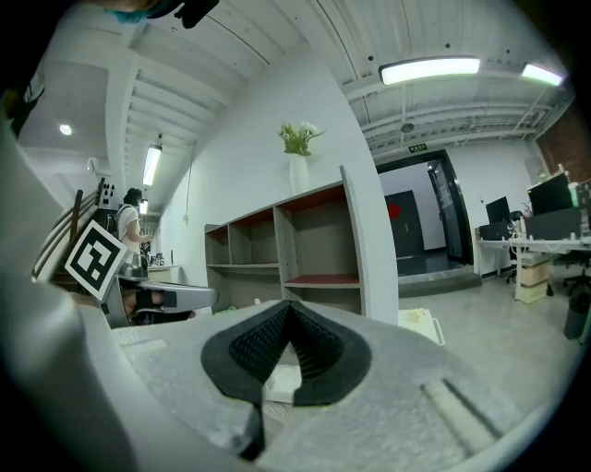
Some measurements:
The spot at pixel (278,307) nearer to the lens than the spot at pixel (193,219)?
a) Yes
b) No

a

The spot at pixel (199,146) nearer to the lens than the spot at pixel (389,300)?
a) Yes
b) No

b

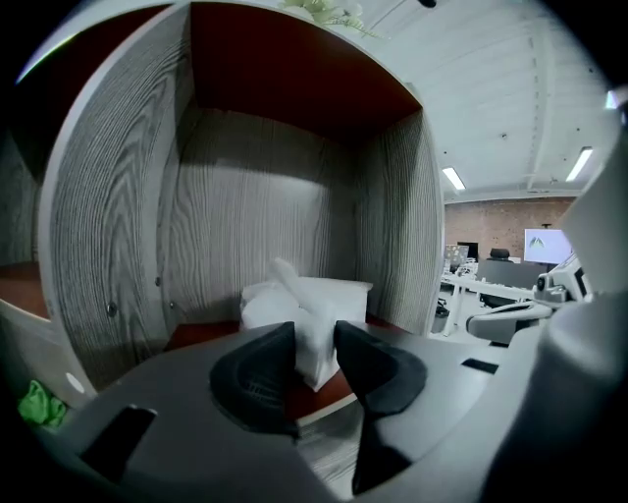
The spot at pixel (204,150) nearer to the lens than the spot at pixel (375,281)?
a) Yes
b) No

a

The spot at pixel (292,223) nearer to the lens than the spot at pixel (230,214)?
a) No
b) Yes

a

